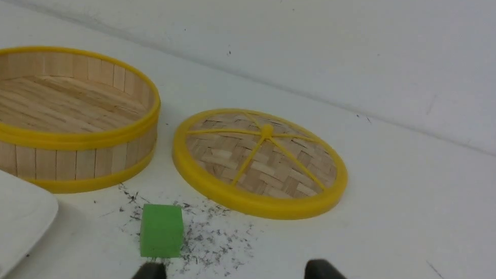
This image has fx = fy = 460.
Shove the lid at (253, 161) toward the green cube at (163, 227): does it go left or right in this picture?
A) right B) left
B) left
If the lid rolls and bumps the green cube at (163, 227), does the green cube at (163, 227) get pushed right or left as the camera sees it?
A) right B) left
B) left
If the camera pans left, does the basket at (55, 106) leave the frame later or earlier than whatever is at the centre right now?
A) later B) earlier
A) later
